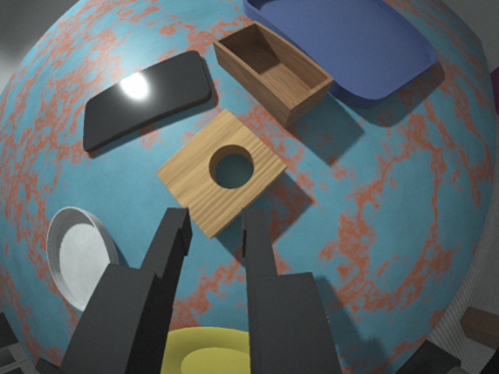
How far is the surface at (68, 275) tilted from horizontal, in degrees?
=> approx. 0 degrees
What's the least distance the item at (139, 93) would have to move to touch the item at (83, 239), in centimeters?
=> approx. 6 centimetres
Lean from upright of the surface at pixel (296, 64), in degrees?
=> approx. 0 degrees
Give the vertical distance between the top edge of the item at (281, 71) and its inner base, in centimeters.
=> approx. 3 centimetres
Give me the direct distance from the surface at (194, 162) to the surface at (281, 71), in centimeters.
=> approx. 12 centimetres
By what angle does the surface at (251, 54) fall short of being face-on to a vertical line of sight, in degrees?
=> approx. 0 degrees
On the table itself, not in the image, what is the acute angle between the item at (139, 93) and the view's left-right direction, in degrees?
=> approx. 18 degrees
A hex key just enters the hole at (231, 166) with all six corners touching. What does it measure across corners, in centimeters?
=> approx. 3 centimetres
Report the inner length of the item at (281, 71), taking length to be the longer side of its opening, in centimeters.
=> approx. 9 centimetres
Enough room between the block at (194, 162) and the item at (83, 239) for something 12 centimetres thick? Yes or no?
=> no
